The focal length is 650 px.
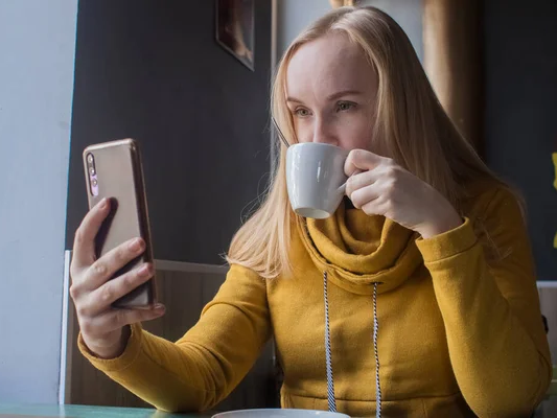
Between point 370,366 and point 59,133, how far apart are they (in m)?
0.69

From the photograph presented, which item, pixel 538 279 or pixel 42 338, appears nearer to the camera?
pixel 42 338

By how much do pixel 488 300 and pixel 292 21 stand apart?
1.72m

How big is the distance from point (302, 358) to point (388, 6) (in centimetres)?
188

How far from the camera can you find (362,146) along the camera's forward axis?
0.99m

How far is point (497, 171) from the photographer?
2.55 metres

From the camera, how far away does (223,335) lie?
1.04 meters

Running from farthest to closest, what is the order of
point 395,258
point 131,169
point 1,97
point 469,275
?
1. point 1,97
2. point 395,258
3. point 469,275
4. point 131,169

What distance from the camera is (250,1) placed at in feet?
6.74

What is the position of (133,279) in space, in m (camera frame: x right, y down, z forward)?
(-0.16, 0.08, 0.70)

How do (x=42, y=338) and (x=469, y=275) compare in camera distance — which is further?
(x=42, y=338)

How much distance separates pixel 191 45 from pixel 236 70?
282 millimetres

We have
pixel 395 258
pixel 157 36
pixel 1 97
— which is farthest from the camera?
pixel 157 36

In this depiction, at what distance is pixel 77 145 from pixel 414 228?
664 mm

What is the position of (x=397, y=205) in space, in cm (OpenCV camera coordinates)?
(15, 0, 80)

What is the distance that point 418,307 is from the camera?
39.2 inches

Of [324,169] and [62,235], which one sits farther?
[62,235]

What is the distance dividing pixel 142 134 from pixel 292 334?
608 mm

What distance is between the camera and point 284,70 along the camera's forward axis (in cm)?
110

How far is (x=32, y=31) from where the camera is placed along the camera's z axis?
1.23m

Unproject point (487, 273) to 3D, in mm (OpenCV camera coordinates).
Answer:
(272, 84, 836)

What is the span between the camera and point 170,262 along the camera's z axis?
1453 mm

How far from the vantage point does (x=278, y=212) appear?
1.15m
